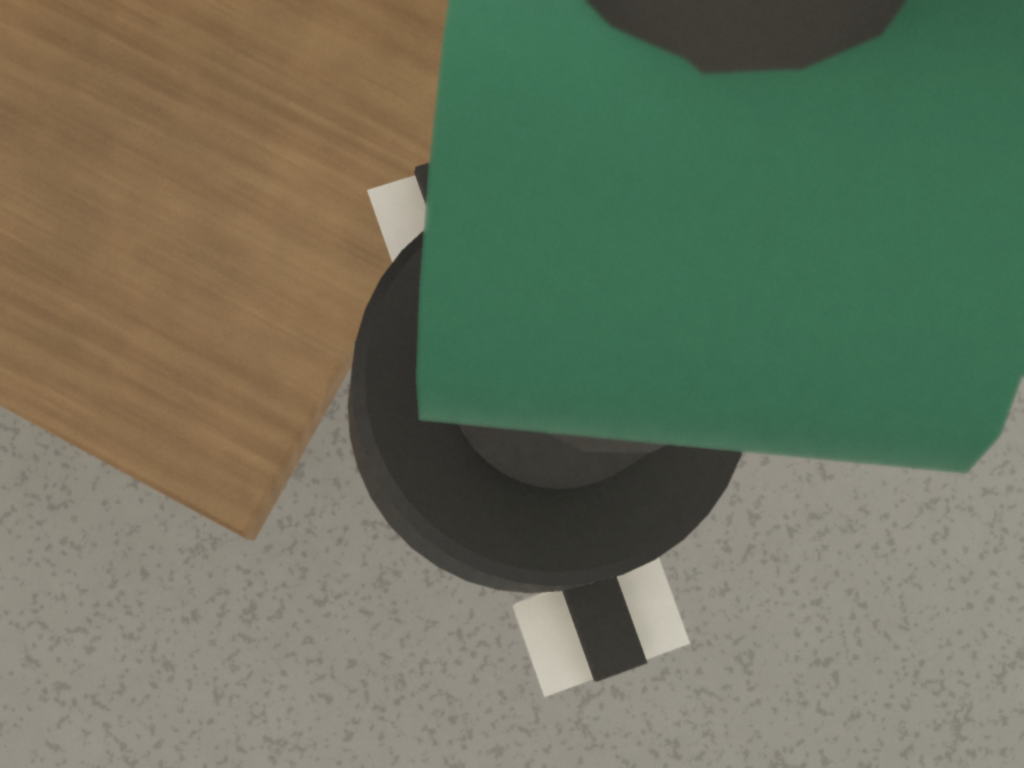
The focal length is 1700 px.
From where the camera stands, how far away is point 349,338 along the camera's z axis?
68.6 cm

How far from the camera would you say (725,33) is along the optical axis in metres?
0.183

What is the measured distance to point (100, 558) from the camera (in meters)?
1.381

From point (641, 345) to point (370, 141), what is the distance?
1.708 ft

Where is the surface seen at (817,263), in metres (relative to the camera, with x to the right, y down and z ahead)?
(0.033, -0.013, 0.184)

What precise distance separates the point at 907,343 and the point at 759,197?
0.024m

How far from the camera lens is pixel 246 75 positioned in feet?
2.298

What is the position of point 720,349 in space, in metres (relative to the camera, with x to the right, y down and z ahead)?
(0.023, -0.004, 0.190)

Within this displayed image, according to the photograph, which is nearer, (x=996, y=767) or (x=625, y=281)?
(x=625, y=281)

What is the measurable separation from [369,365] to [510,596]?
104.6cm

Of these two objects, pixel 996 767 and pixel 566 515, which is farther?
pixel 996 767

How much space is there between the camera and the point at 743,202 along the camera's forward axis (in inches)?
7.19

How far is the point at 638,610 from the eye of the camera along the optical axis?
15.59 inches

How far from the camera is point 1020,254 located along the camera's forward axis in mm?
183

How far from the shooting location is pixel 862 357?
189mm

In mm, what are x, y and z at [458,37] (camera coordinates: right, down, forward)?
(-6, -38, 184)

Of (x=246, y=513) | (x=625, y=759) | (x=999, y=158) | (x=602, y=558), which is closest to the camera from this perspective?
(x=999, y=158)

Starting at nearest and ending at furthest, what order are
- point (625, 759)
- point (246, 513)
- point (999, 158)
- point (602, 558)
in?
point (999, 158)
point (602, 558)
point (246, 513)
point (625, 759)

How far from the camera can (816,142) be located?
183 mm

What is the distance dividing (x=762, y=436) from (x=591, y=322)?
0.029 metres

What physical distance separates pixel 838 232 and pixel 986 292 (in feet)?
0.058

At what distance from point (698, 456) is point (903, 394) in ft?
0.528
